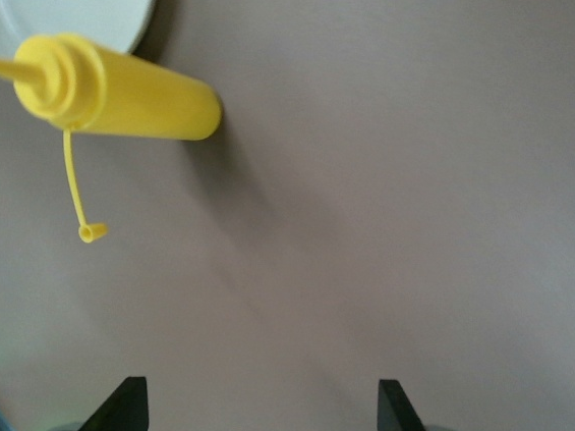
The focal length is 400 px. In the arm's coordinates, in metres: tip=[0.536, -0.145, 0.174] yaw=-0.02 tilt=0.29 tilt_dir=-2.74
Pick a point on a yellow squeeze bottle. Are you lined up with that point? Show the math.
Yellow squeeze bottle: pixel (76, 85)
Where the gripper would land: (332, 270)
Error right in the picture ≈ -0.104 m
Error up in the picture ≈ 0.128 m
Picture right, in the arm's axes = (cos(yaw), sin(yaw)) = (cos(-0.02), sin(-0.02)) = (1.000, -0.020)
Picture up, in the arm's axes = (-sin(yaw), cos(yaw)) = (0.020, 1.000)
Move = error right · picture right + error up · picture up = -0.104 · (1.000, -0.020) + 0.128 · (0.020, 1.000) = (-0.101, 0.130) m
Target = tip + move = (0.536, -0.145) + (-0.101, 0.130) = (0.435, -0.015) m
Distance to move = √((-0.101)² + 0.130²) = 0.165 m
Lined up (within 0.02 m)? 0.165 ≥ 0.02, so no
